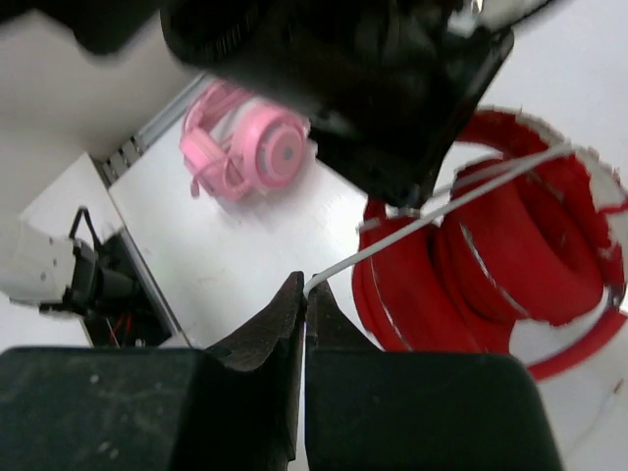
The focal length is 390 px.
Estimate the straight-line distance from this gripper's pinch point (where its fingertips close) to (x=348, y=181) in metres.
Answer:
0.075

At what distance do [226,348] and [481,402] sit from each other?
5.7cm

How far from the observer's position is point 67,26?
0.082m

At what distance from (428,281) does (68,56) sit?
2.065ft

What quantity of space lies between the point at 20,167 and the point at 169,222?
29.7 centimetres

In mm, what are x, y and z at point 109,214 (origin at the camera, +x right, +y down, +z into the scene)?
(-338, -29, 607)

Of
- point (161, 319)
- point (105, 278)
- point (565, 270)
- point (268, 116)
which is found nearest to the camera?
point (565, 270)

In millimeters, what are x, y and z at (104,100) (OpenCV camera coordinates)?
(-361, -218, 630)

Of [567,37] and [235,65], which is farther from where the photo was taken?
[567,37]

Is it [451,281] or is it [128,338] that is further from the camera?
[128,338]

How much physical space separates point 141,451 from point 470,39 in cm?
17.9

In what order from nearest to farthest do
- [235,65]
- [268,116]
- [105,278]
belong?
[235,65]
[268,116]
[105,278]

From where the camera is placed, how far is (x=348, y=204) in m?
0.476

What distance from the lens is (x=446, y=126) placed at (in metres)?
0.171

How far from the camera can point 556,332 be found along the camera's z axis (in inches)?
14.13

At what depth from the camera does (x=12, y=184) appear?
2.109 feet

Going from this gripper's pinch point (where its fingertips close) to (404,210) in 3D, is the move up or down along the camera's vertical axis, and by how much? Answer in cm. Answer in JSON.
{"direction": "up", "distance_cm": 3.0}

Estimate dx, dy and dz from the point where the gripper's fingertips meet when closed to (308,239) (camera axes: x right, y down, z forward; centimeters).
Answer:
(-1.2, -1.0, 33.0)

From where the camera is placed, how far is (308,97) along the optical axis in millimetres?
126

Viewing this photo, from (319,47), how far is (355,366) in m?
0.101

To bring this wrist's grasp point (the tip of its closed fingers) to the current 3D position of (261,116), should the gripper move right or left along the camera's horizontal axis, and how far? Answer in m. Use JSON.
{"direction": "left", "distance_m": 0.064}

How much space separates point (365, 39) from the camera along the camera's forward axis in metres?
0.119

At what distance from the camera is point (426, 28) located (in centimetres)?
14.2

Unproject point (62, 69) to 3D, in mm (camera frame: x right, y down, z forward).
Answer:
(-388, -244, 567)

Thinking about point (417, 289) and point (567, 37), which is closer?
point (417, 289)

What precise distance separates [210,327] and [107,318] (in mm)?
163

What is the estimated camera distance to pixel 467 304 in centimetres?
19.5
